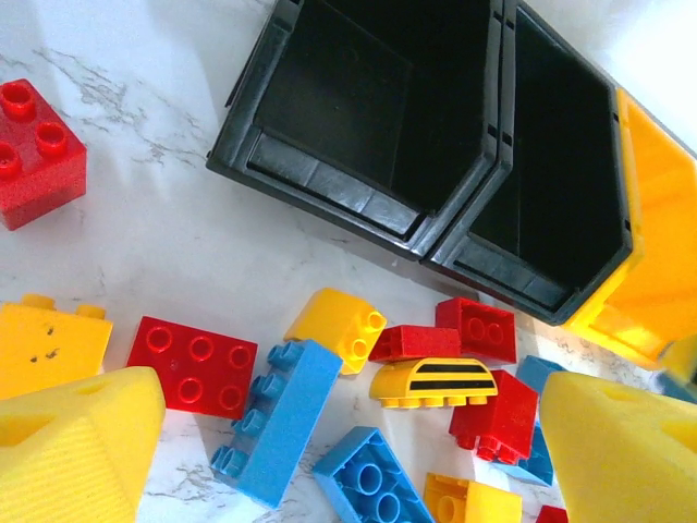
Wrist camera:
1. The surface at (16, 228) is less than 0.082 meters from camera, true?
no
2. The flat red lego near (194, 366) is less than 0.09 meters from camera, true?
no
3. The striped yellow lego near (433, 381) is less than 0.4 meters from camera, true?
yes
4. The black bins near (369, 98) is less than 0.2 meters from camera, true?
no
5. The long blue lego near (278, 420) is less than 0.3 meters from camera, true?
yes
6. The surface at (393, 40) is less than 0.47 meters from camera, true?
yes
